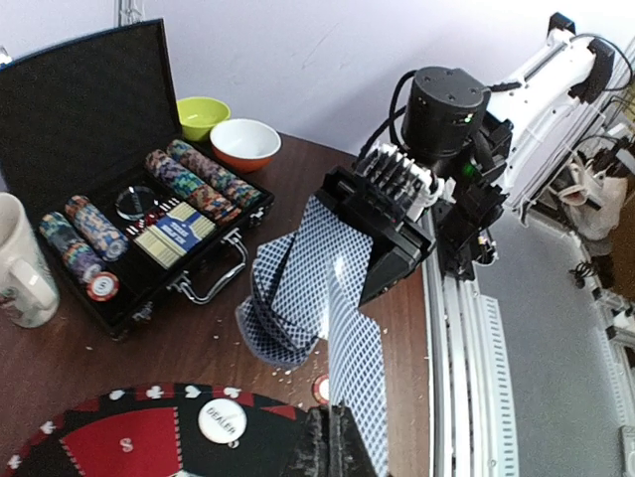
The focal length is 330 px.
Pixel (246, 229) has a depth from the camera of 18.1 in.
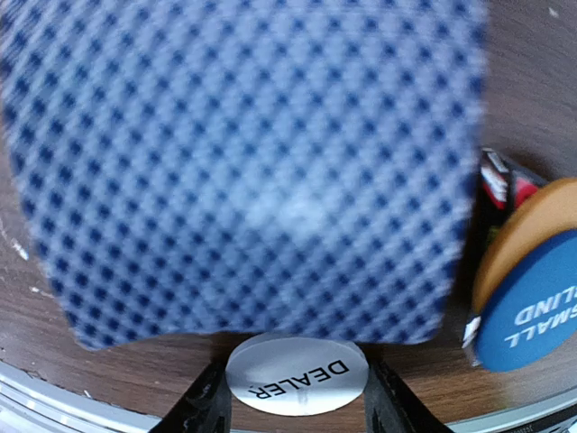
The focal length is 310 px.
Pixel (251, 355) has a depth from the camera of 3.2 in.
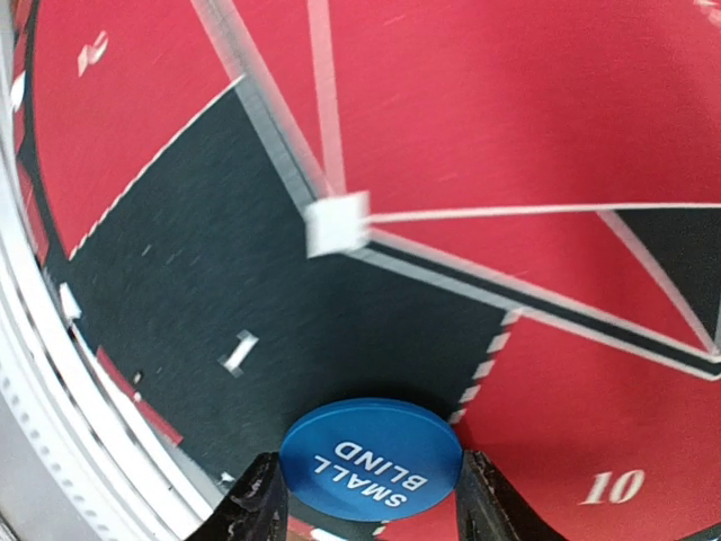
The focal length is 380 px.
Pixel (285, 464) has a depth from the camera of 3.5 in.
